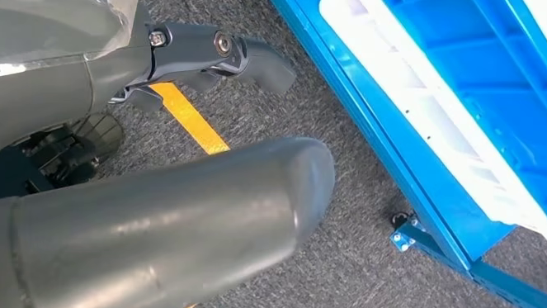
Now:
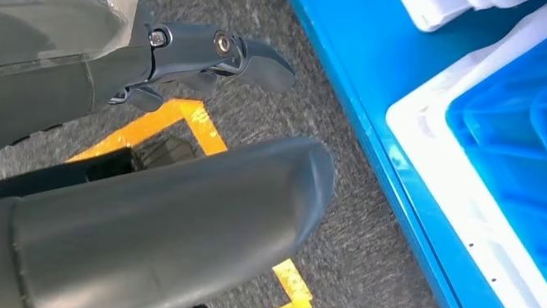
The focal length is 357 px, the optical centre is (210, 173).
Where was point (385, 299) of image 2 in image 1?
[344, 195]
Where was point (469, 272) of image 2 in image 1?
[410, 138]
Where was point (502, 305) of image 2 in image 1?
[438, 160]
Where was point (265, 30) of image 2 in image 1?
out of view
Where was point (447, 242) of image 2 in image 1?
[388, 116]
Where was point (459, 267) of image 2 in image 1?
[401, 135]
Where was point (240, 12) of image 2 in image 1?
out of view
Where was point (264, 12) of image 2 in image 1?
out of view
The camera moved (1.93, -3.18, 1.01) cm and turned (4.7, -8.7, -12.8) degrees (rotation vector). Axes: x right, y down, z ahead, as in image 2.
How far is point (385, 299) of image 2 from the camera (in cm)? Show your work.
Match in image 1: (344, 195)
Lens distortion: small
Corrected for the turn = (344, 195) rotated by (-4.7, 8.7, 12.8) degrees = (399, 265)
Parallax in y = 265 − 299 = -34 px
Pixels from centre = 265 − 173 = 92 px
Depth = (focal length × move down − pixels from centre × move ahead) / parallax = (357 × (-3.18) − 92 × 1.01) / (-34) = (-1135.26 − 92.92) / (-34) = -1228.18 / (-34) = 36.1 cm
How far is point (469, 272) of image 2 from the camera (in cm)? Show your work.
Match in image 1: (410, 138)
Lens distortion: small
Corrected for the turn = (410, 138) rotated by (-4.7, 8.7, 12.8) degrees = (488, 221)
Parallax in y = 221 − 272 = -51 px
Pixels from centre = 221 − 173 = 48 px
Depth = (focal length × move down − pixels from centre × move ahead) / parallax = (357 × (-3.18) − 48 × 1.01) / (-51) = (-1135.26 − 48.48) / (-51) = -1183.74 / (-51) = 23.2 cm
